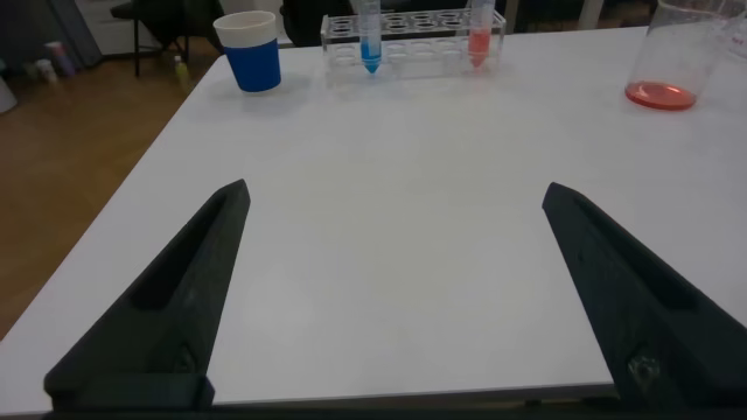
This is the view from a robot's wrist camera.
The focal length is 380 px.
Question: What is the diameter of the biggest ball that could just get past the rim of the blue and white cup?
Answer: approx. 68 mm

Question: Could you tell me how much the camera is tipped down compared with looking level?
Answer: approx. 43°

